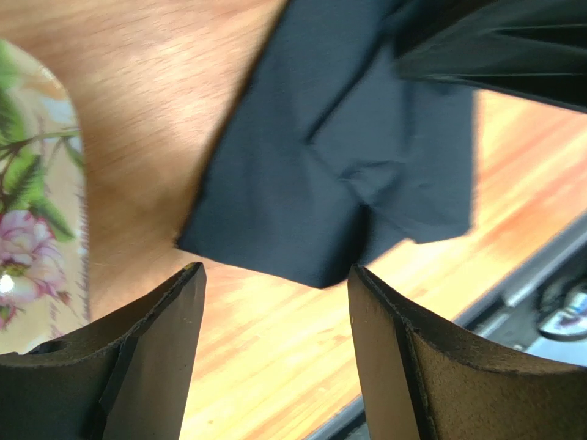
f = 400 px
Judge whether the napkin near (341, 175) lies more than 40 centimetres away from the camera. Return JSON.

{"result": false}

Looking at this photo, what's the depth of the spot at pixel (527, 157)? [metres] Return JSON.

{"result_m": 0.282}

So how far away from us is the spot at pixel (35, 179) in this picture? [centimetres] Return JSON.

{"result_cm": 11.4}

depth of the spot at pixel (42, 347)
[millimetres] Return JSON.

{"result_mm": 70}

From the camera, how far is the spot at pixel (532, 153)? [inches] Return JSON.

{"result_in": 11.2}

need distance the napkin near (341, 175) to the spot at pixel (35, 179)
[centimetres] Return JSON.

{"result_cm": 12.1}

